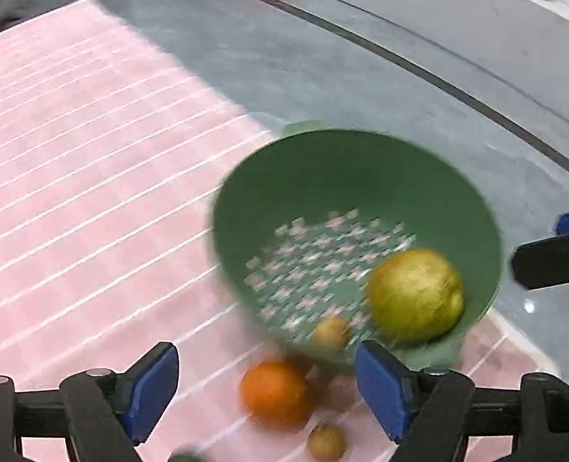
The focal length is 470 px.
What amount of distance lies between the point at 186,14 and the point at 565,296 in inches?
62.46

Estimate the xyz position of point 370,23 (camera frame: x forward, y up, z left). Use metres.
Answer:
(1.607, 0.761, -0.320)

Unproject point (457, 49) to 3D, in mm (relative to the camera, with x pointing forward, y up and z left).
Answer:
(1455, 619, -591)

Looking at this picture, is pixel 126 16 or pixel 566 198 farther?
pixel 126 16

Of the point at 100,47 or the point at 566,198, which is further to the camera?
the point at 566,198

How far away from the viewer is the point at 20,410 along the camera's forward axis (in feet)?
0.26

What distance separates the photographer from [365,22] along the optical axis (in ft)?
5.27

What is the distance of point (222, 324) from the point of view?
32.7 centimetres

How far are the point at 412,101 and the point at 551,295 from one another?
26.40 inches

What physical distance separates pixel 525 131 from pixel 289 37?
82.0cm

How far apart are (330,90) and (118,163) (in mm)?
942

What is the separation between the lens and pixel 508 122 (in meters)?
1.22

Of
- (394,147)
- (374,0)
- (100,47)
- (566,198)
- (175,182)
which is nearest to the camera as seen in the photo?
(394,147)

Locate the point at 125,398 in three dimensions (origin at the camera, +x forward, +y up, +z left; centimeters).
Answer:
(9.4, -3.6, 3.4)

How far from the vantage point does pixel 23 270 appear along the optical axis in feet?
1.16

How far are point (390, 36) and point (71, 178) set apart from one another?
1405 millimetres

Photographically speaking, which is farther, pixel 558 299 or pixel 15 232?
pixel 558 299

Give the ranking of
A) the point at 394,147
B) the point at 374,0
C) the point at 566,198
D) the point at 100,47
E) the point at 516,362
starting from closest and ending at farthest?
the point at 516,362
the point at 394,147
the point at 100,47
the point at 566,198
the point at 374,0

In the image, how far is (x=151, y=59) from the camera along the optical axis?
584 millimetres

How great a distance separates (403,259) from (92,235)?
10.00 inches

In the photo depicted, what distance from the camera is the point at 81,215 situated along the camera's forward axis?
0.40 meters

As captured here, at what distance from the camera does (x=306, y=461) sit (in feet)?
0.86

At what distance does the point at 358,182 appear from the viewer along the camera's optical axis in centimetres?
37.6
